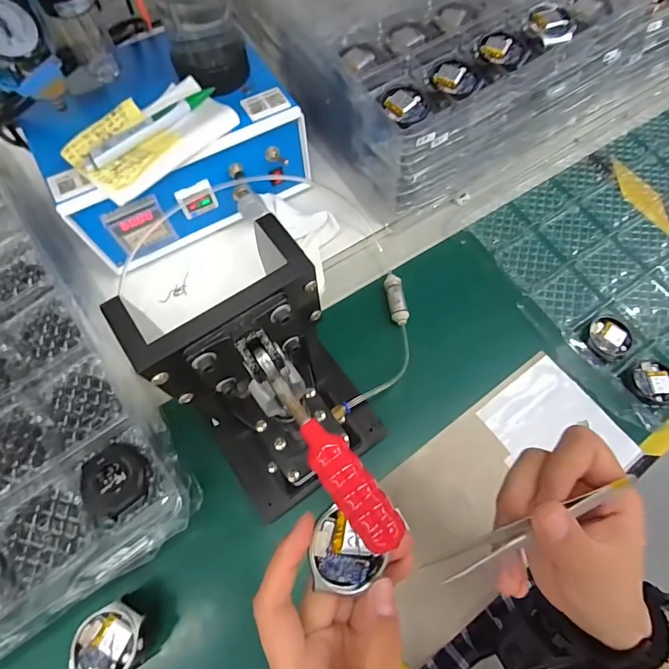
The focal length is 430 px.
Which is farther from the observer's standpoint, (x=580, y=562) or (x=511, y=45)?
(x=511, y=45)

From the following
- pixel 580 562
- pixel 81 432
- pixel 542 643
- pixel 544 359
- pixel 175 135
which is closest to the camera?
pixel 580 562

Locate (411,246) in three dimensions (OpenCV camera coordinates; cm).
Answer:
(8.7, -9.8, 47.2)

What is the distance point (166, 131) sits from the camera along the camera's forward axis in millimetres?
381

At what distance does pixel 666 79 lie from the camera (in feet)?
1.793

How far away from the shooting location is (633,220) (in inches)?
18.93

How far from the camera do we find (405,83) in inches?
15.19

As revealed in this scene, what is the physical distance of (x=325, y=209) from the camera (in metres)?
0.477

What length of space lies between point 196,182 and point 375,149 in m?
0.173

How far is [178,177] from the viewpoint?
404mm

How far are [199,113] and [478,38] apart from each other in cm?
27.2

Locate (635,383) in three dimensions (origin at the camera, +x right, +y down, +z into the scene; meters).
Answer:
(0.295, 0.047, 0.400)

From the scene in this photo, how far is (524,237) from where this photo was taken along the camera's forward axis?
0.477 metres

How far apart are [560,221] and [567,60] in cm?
16.4

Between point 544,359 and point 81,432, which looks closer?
point 81,432

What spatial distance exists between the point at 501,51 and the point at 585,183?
0.668ft

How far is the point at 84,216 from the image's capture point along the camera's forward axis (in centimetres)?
38.2

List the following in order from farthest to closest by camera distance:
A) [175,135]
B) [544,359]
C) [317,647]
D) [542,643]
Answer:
[544,359]
[175,135]
[542,643]
[317,647]

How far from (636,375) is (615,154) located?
0.986 ft

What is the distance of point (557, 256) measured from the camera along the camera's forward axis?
1.522 feet

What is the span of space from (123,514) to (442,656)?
0.370 m

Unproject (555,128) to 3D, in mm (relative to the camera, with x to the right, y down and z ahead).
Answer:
(257, -240, 479)

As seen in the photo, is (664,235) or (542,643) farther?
(664,235)
